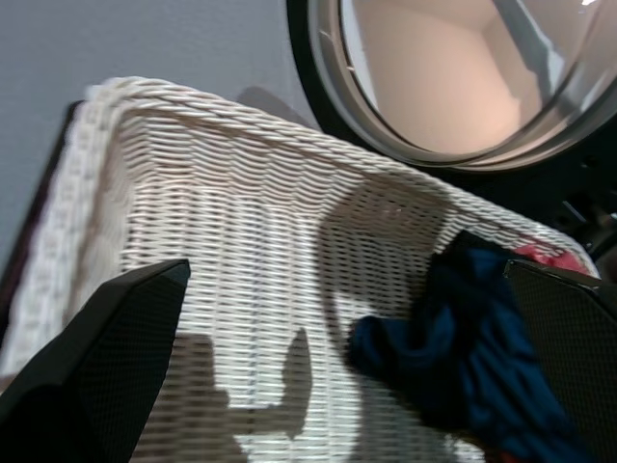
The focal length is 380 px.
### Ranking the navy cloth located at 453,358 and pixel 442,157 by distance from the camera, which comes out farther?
Pixel 442,157

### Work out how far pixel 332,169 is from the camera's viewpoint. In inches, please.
9.3 inches

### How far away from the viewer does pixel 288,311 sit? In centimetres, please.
24.1 centimetres

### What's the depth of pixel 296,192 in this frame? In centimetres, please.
24.9 centimetres

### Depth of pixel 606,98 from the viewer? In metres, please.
0.269 metres

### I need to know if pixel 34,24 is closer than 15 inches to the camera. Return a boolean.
False

